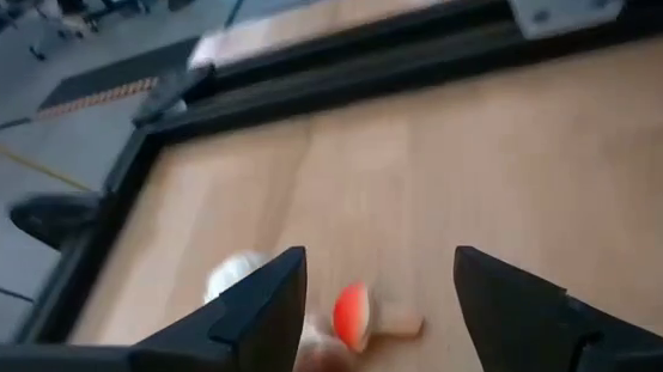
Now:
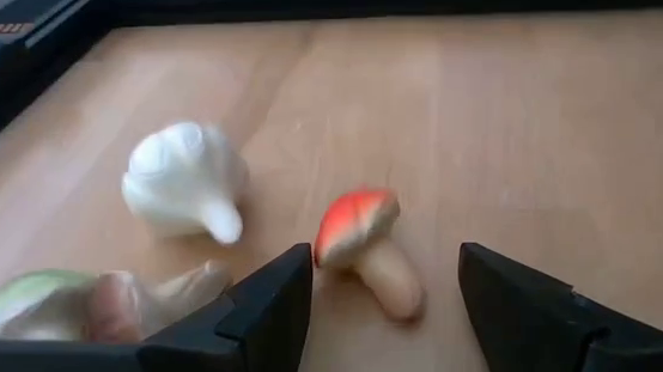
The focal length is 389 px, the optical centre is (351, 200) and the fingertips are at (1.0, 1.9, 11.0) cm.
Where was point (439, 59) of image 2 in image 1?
[411, 134]
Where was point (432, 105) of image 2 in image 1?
[409, 182]
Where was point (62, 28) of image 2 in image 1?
[131, 167]
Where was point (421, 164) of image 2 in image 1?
[405, 238]
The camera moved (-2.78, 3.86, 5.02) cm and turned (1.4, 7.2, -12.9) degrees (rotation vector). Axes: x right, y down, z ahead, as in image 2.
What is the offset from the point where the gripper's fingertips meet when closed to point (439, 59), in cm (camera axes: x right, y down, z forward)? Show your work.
Match in image 1: (411, 134)
Lens distortion: small
With the camera's turn undone = (411, 134) rotated by (-1.4, -7.2, 12.9) degrees = (374, 154)
Shift in y = 154 - 59 = 95 px
Pixels from centre = 154 - 200 = -46 px
Depth = (focal length * move down - pixels from centre * move ahead) / shift = (389 * 3.86 - (-46) * 5.02) / 95 = (1501.54 - (-230.92)) / 95 = 1732.46 / 95 = 18.2 cm
Right of the camera = (x - centre x) * depth / focal length = (439 - 351) * 18.2 / 389 = 4.1 cm
Down from the camera = (y - centre y) * depth / focal length = (59 - 200) * 18.2 / 389 = -6.6 cm
From the fingertips = (right, down, depth) - fingertips = (4.1, -6.6, 18.2) - (1.0, 1.9, 11.0) = (3.1, -8.5, 7.2) cm
Would closing now pinch that exact spot? no
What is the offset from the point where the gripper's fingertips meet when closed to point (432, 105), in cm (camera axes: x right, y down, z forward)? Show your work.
Match in image 1: (409, 182)
Lens distortion: small
With the camera's turn undone = (409, 182) rotated by (-1.4, -7.2, 12.9) degrees = (362, 199)
Shift in y = 199 - 105 = 94 px
Pixels from centre = 199 - 200 = -1 px
Depth = (focal length * move down - pixels from centre * move ahead) / shift = (389 * 3.86 - (-1) * 5.02) / 94 = (1501.54 - (-5.02)) / 94 = 1506.56 / 94 = 16.0 cm
Right of the camera = (x - centre x) * depth / focal length = (432 - 351) * 16.0 / 389 = 3.3 cm
Down from the camera = (y - centre y) * depth / focal length = (105 - 200) * 16.0 / 389 = -3.9 cm
From the fingertips = (right, down, depth) - fingertips = (3.3, -3.9, 16.0) - (1.0, 1.9, 11.0) = (2.3, -5.8, 5.0) cm
Would closing now pinch that exact spot? no
